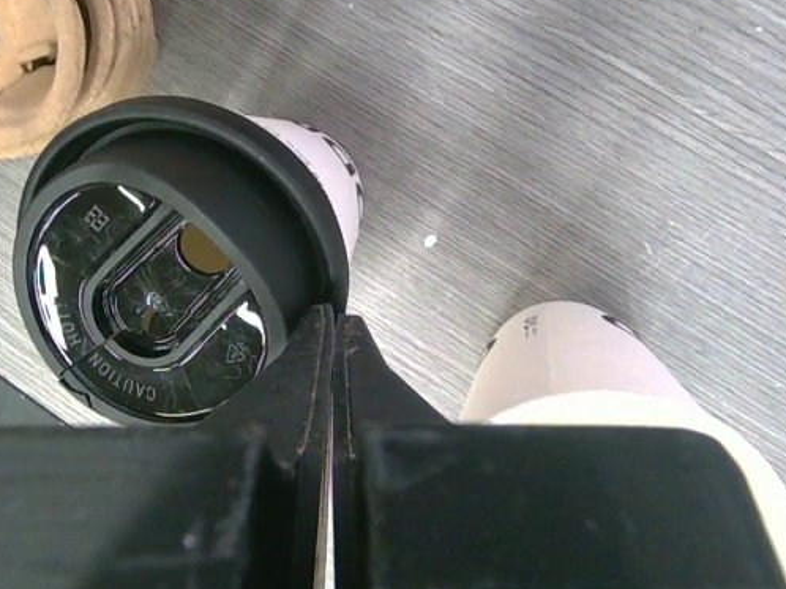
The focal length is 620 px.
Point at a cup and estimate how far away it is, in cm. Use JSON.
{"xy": [187, 223], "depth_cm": 14.1}
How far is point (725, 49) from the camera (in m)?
0.208
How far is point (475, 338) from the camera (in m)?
0.256
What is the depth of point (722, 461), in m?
0.034
